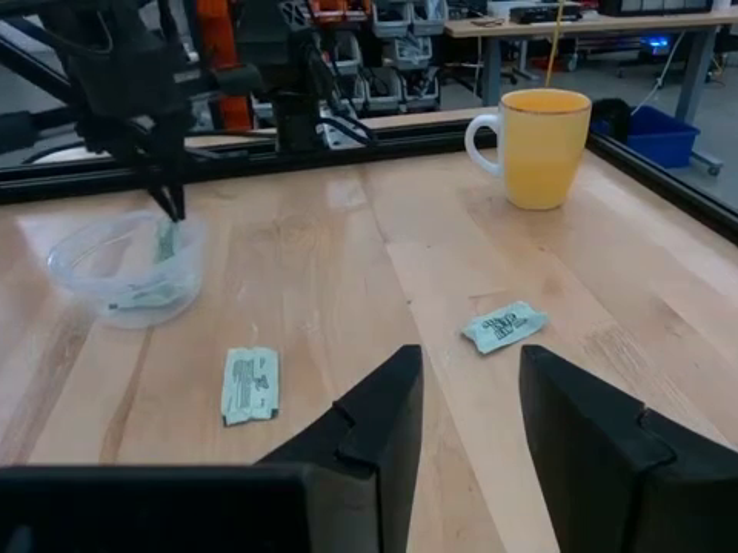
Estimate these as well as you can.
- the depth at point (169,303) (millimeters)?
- Maybe 383 mm.
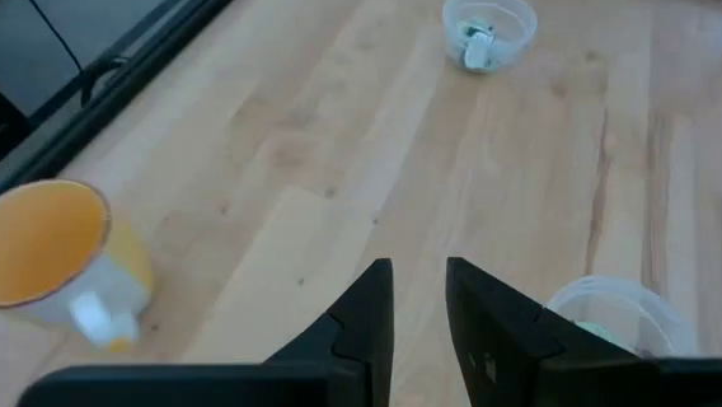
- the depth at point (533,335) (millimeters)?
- Maybe 64 mm.
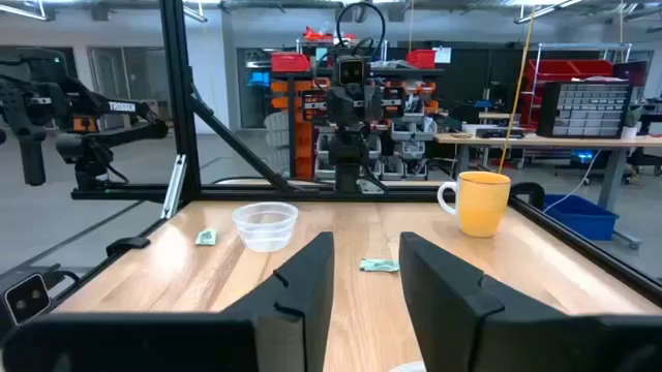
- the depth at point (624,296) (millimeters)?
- Maybe 410 mm.
